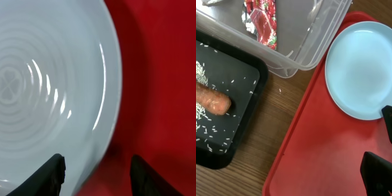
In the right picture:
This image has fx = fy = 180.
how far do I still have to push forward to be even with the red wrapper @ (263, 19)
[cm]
25.1 cm
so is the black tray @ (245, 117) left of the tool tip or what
yes
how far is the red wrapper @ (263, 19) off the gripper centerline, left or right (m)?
left: 0.023 m
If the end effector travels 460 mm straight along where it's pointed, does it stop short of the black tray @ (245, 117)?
no
